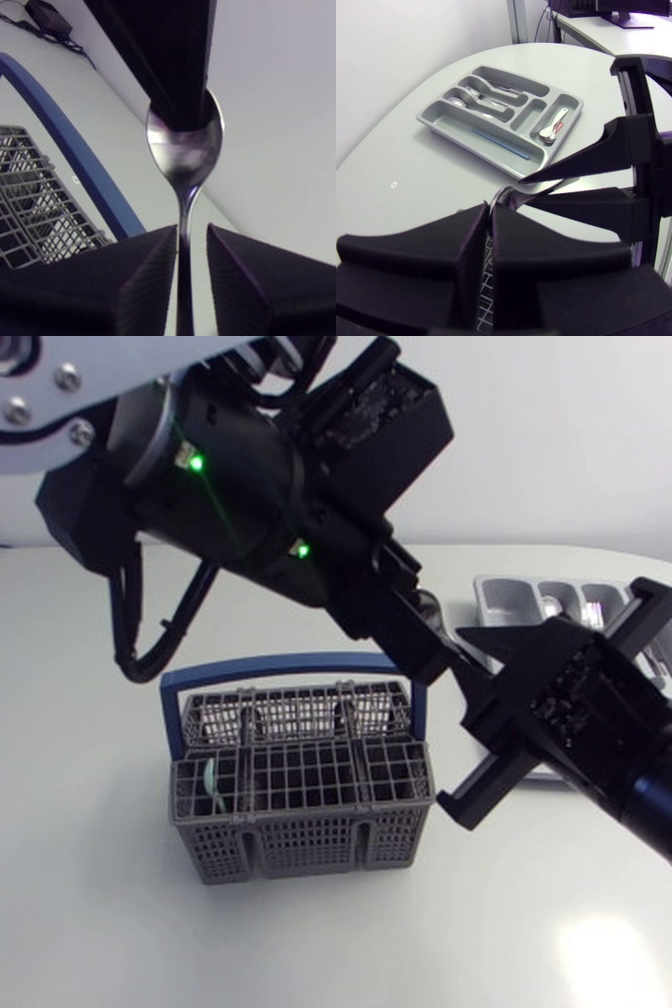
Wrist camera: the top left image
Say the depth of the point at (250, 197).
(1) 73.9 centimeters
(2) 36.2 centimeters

(1) 73.9 centimeters

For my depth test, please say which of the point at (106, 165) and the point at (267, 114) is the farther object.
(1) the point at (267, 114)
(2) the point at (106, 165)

(1) the point at (267, 114)

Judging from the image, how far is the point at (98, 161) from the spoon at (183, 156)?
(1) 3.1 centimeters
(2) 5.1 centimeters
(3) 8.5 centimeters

(3) 8.5 centimeters

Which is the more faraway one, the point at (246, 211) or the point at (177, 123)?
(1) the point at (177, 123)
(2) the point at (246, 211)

(2) the point at (246, 211)

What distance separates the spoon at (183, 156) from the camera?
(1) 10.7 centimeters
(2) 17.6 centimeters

(1) 10.7 centimeters

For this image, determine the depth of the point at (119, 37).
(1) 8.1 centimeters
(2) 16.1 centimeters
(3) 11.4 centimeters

(1) 8.1 centimeters

